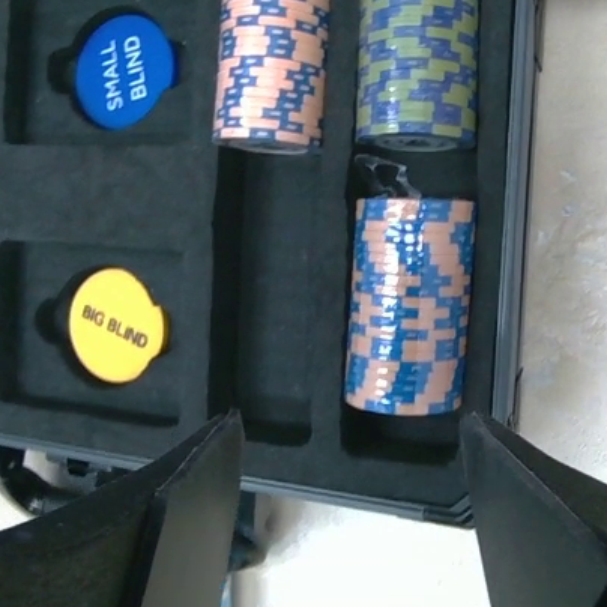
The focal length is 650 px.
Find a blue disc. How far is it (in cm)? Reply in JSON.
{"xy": [123, 80], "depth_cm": 27.3}
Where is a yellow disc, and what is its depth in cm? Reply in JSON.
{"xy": [114, 313], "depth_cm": 27.5}
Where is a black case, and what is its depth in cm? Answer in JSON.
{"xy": [221, 221], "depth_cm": 24.5}
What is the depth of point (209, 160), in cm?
24.1
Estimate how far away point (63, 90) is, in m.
0.280
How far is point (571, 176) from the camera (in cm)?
25.3
